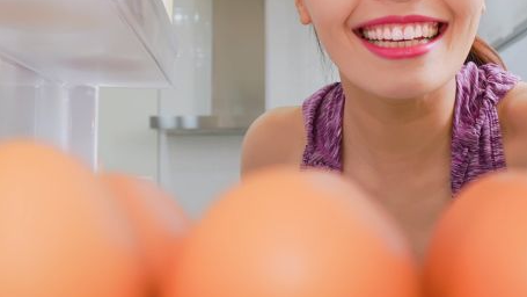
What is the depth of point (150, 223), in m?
0.243
